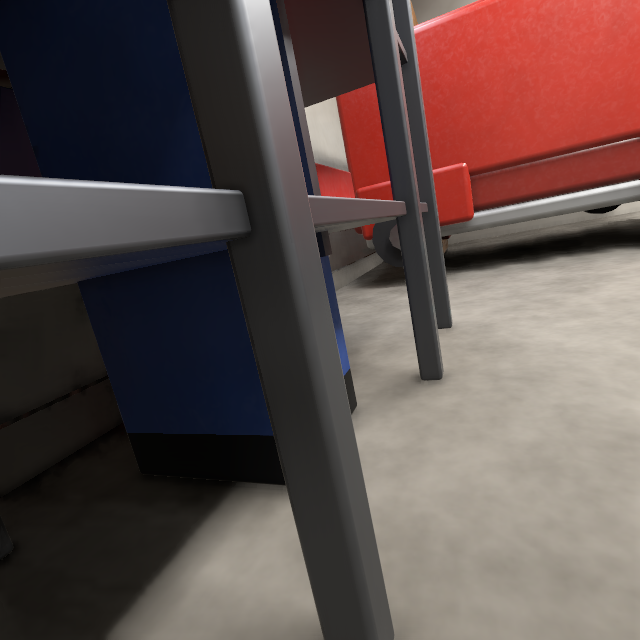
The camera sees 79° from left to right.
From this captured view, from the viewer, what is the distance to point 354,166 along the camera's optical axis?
2655 millimetres

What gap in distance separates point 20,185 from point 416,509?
0.634 m

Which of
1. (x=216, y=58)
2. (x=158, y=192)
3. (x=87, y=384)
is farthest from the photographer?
(x=87, y=384)

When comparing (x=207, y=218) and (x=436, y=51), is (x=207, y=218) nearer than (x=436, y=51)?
Yes

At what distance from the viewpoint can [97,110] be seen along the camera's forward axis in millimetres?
651

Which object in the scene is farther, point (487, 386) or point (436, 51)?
point (436, 51)

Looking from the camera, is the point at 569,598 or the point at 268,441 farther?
the point at 268,441

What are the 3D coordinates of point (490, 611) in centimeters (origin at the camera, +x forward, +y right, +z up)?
(43.1, 19.1, -32.6)

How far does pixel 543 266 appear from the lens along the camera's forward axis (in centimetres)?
236.3

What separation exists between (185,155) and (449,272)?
255.1 centimetres

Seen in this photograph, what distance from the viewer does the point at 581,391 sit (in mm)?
850

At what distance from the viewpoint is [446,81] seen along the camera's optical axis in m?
2.330

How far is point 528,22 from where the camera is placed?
2.120 metres

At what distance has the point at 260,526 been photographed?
2.091 feet

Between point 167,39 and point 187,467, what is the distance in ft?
2.509

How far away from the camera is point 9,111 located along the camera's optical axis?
86.1cm

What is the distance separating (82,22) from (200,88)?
54.5cm

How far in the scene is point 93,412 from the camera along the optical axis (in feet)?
3.726

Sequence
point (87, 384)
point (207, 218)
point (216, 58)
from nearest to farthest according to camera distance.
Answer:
point (207, 218) → point (216, 58) → point (87, 384)

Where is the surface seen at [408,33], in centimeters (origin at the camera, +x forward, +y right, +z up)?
(128.7, 29.6, 95.7)

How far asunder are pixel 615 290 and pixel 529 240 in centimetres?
256.1

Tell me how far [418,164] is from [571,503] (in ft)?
3.826

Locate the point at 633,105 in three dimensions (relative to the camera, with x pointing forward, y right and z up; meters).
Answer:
(2.055, 1.672, 1.144)
